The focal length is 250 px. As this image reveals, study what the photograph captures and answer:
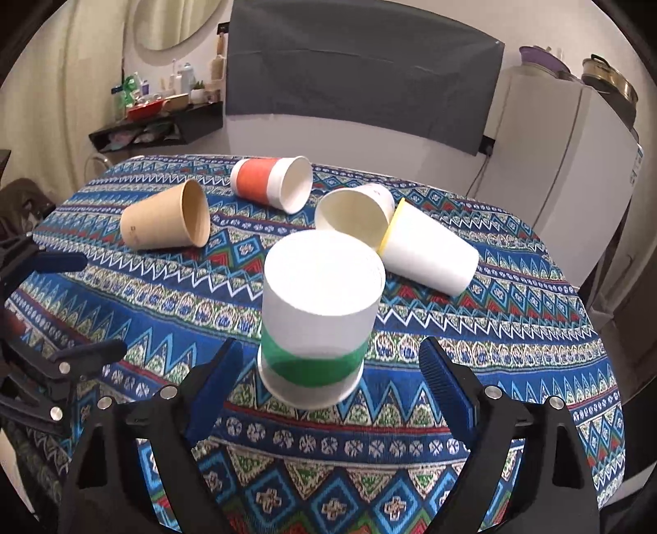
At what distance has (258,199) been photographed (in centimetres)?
28.9

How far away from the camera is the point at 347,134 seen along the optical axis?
0.947 metres

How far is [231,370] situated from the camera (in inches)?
3.69

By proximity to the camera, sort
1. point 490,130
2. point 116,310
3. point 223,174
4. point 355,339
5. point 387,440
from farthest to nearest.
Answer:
point 490,130, point 223,174, point 116,310, point 387,440, point 355,339

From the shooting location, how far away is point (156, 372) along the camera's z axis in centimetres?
13.9

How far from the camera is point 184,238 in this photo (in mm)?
202

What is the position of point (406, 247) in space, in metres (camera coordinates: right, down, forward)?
(0.066, -0.022, 0.206)

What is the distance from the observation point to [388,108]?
84.0cm

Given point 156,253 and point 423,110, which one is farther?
point 423,110

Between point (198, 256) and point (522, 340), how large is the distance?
1.135 ft

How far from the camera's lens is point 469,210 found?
36.7cm

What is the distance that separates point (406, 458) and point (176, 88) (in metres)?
1.411

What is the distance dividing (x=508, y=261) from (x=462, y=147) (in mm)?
855

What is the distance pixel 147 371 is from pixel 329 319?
5.81 inches

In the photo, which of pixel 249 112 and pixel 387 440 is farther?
pixel 249 112

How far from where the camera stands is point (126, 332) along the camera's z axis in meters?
0.154

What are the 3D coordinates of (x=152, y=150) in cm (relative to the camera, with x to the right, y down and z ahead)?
(-87.4, -61.0, 92.4)

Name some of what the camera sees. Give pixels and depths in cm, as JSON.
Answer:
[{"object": "tablecloth", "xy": [513, 349], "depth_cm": 19.1}]
